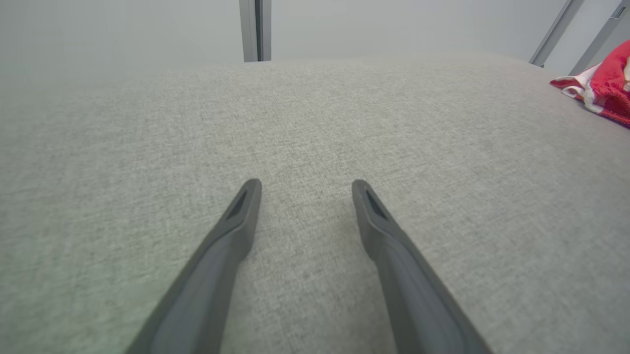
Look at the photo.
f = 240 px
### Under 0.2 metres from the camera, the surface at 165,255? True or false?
True.

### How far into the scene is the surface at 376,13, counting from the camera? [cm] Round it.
Around 57 centimetres.

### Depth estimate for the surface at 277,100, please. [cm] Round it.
Close to 18 centimetres.

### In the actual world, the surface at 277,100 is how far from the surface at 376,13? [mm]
roughly 537 millimetres

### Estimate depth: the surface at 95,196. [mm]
Roughly 100 millimetres.

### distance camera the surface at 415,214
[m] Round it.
0.11 metres or so.

